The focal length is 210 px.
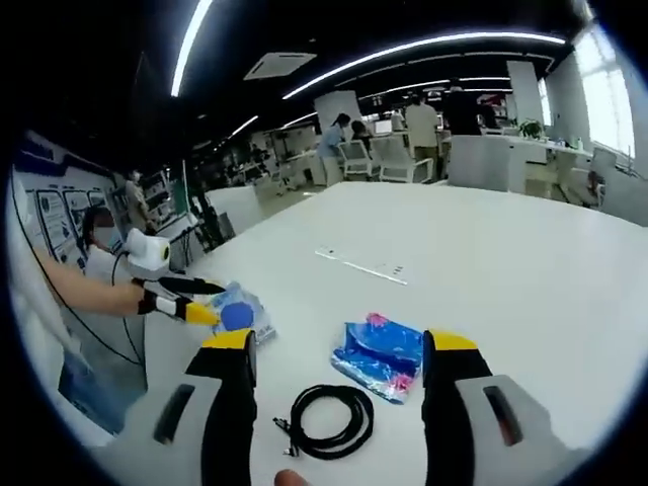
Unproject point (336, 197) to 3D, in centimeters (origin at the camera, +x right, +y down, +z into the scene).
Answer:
(1.2, -18.4, 99.1)

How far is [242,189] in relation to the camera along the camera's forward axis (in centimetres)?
217.3

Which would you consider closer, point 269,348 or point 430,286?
point 269,348

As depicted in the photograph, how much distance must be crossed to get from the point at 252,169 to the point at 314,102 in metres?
2.517

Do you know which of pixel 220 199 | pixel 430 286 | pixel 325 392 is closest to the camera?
pixel 325 392

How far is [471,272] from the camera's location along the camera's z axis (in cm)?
35.9

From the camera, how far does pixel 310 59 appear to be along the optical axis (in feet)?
8.529

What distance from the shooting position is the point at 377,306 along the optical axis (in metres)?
0.363

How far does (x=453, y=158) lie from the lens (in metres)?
1.263

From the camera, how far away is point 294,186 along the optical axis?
4958 mm

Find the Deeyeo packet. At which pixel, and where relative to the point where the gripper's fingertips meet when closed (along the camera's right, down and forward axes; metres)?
[243,314], offset (-0.201, 0.106, 0.271)

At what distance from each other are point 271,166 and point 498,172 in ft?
16.682

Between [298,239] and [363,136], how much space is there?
276.4 cm

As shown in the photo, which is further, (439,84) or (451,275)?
(439,84)

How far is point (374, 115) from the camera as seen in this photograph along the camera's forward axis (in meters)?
3.223

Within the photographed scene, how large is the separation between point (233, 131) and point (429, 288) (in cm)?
567.1

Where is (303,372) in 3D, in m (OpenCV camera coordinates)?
(-0.047, 0.203, 0.274)

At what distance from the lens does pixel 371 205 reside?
809mm

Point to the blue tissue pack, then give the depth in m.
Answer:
(379, 354), 0.256 m

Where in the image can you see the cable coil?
(324, 420)
